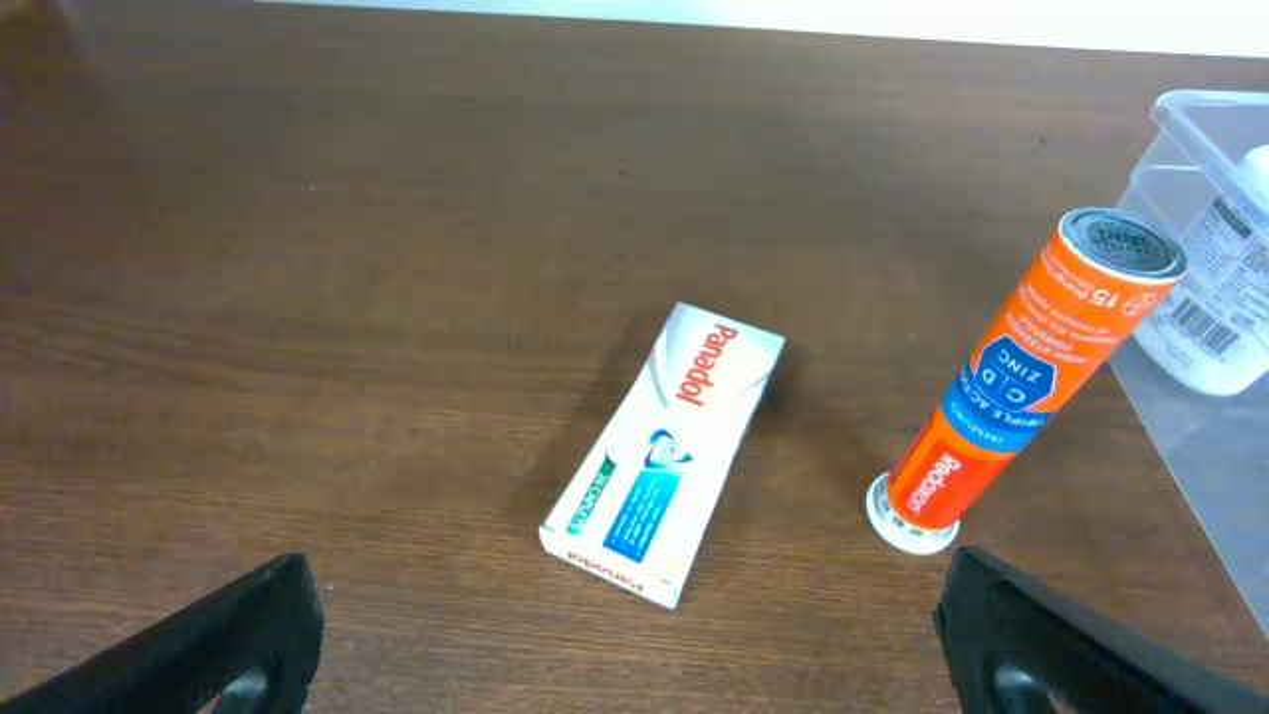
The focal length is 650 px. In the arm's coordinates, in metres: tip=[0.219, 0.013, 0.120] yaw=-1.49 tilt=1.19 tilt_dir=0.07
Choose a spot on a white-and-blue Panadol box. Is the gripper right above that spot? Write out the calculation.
White-and-blue Panadol box: at (667, 455)
Spot straight below the gripper: below the picture
Gap right in the picture ≈ 0.014 m
Gap up in the picture ≈ 0.091 m
Picture right, in the arm's axes = (cos(yaw), sin(yaw)) = (cos(-1.49), sin(-1.49)) = (0.081, -0.997)
Picture up, in the arm's axes = (-sin(yaw), cos(yaw)) = (0.997, 0.081)
Move = gap right × picture right + gap up × picture up = 0.014 × (0.081, -0.997) + 0.091 × (0.997, 0.081) = (0.092, -0.007) m
Target = tip + move = (0.219, 0.013) + (0.092, -0.007) = (0.311, 0.006) m
Distance to move = √(0.092² + (-0.007)²) = 0.092 m
Lined up (within 0.02 m)? 0.092 ≥ 0.02, so no
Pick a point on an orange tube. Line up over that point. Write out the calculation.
Orange tube: at (1012, 377)
Spot straight below the gripper: below the picture
Gap right in the picture ≈ 0.103 m
Gap up in the picture ≈ 0.074 m
Picture right, in the arm's axes = (cos(yaw), sin(yaw)) = (cos(-1.49), sin(-1.49)) = (0.081, -0.997)
Picture up, in the arm's axes = (-sin(yaw), cos(yaw)) = (0.997, 0.081)
Move = gap right × picture right + gap up × picture up = 0.103 × (0.081, -0.997) + 0.074 × (0.997, 0.081) = (0.082, -0.097) m
Target = tip + move = (0.219, 0.013) + (0.082, -0.097) = (0.301, -0.084) m
Distance to move = √(0.082² + (-0.097)²) = 0.127 m
Lined up before moving (within 0.02 m)? 0.127 ≥ 0.02, so no
